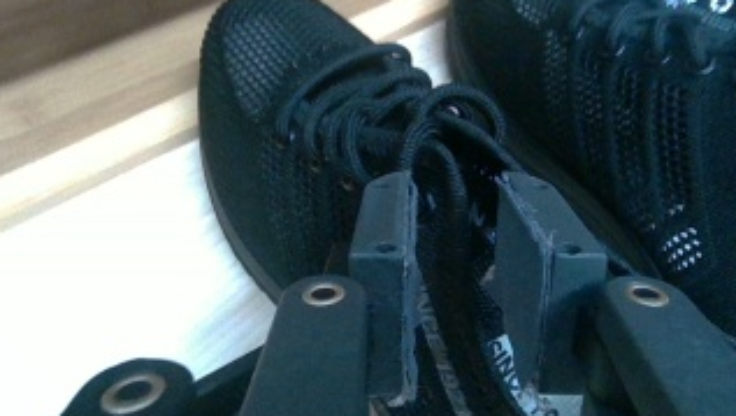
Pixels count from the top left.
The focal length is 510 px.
Could you check which is nearer to the camera, point (676,305) or point (38,119)?
A: point (38,119)
B: point (676,305)
B: point (676,305)
Give the depth of point (354,326) relative to the camera.
A: 132 millimeters
B: 259 millimeters
C: 507 millimeters
D: 67 millimeters
D: 67 millimeters
Let me know whether point (679,273) is farther from the camera than 220 millimeters.
A: Yes
B: No
B: No
Give me the range from the camera to point (110,307).
A: 126 millimeters
B: 74 millimeters
C: 215 millimeters
C: 215 millimeters
